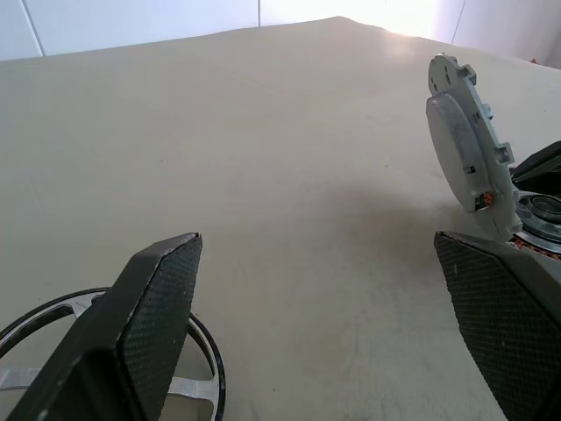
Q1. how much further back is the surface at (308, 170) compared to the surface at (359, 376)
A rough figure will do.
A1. Approximately 5 inches.

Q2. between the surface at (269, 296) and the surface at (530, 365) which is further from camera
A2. The surface at (269, 296).

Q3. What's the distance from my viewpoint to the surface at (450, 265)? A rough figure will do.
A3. Approximately 4 inches.

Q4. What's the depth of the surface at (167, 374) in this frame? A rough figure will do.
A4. Approximately 3 inches.

